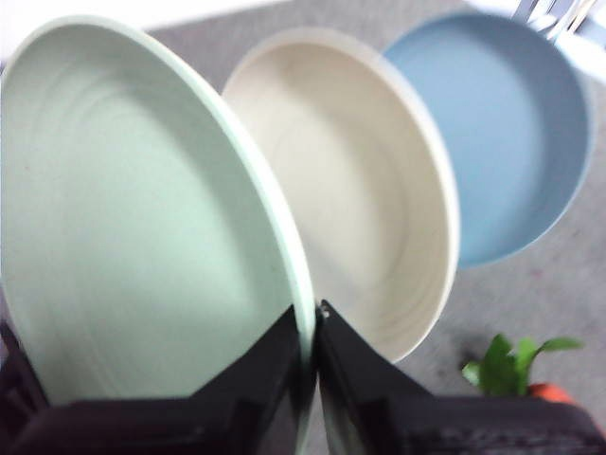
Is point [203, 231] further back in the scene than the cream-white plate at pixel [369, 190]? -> no
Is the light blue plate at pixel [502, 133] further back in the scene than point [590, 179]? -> no
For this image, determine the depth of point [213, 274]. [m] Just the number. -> 0.161
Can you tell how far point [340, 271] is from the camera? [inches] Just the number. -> 11.8
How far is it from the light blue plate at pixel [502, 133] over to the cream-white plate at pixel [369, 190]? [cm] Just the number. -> 16.4
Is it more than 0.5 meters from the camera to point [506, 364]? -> no
